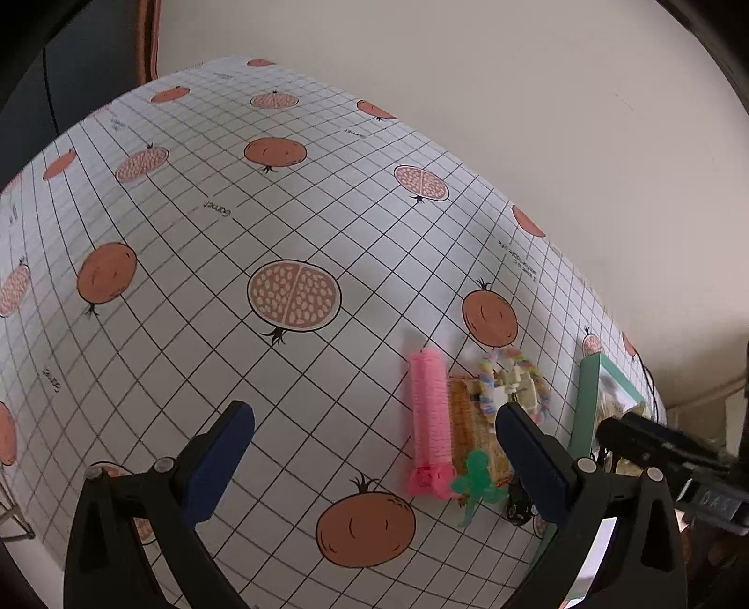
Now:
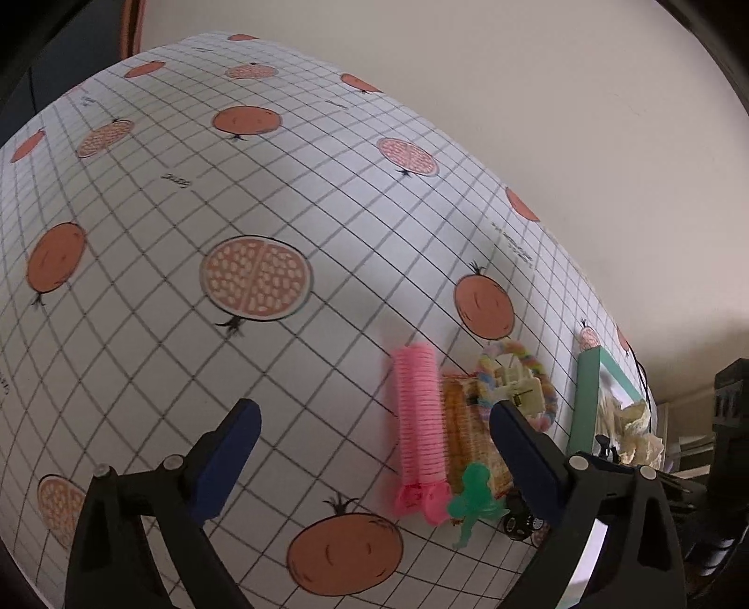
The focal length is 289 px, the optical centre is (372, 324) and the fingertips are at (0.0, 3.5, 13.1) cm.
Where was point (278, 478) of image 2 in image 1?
[312, 460]
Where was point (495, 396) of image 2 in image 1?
[495, 394]
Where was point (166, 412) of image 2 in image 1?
[218, 406]
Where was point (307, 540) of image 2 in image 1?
[334, 515]
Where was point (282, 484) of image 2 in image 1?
[315, 465]
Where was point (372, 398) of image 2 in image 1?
[391, 395]
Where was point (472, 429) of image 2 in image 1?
[475, 422]
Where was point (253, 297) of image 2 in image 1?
[292, 312]
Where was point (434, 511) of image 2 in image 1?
[441, 488]
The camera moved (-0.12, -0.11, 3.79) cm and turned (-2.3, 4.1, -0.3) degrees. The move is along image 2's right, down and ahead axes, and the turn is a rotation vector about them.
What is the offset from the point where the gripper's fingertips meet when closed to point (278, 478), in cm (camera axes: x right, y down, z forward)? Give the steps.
In image 1: (312, 460)
Lens distortion: too large to triangulate
Depth ~ 13.4 cm
Right of the camera ~ -5.1 cm
Down from the camera ~ 8.3 cm
From the fingertips = (right, down, depth) - fingertips = (-5.1, 8.3, 13.4) - (0.0, 3.5, 13.1) = (-5.1, 4.8, 0.3) cm
Between the fingers? no
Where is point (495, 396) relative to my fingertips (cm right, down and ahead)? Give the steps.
In image 1: (495, 394)
Lens distortion: small
Corrected for the turn = (495, 394) rotated by (2.3, -4.1, 0.3) degrees = (470, 381)
Parallax in x = 470 - 495 = -25 px
Pixels from centre = 470 - 372 = 98 px
Depth = (focal length * move right - pixels from centre * move ahead) / parallax = (289 * (-0.12) - 98 * 3.79) / (-25) = (-34.68 - 371.42) / (-25) = -406.1 / (-25) = 16.2 cm
Right of the camera ~ 7.5 cm
Down from the camera ~ 4.4 cm
From the fingertips = (right, down, depth) - fingertips = (7.5, 4.4, 16.2) - (0.0, 3.5, 13.1) = (7.5, 0.9, 3.1) cm
Between the fingers? no
